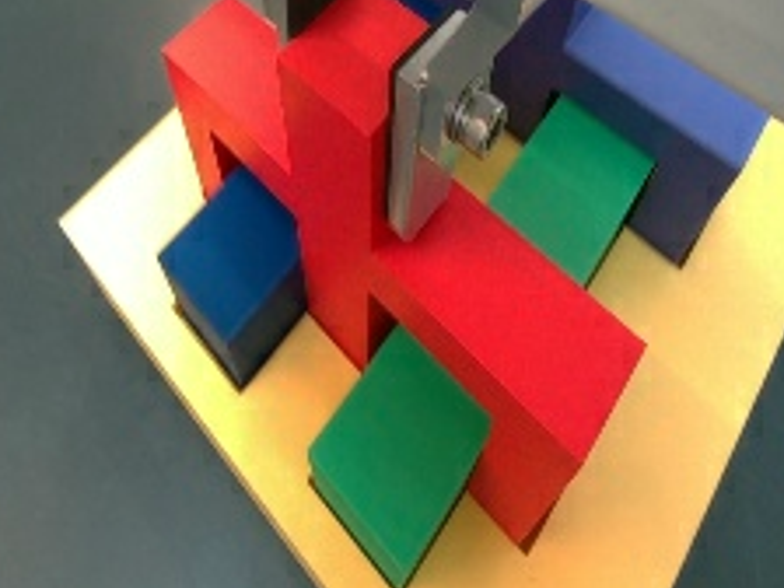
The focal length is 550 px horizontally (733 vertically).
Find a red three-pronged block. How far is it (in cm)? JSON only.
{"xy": [309, 117], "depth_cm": 14.0}
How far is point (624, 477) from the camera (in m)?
0.17
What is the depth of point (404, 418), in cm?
15.8
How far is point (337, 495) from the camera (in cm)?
15.4
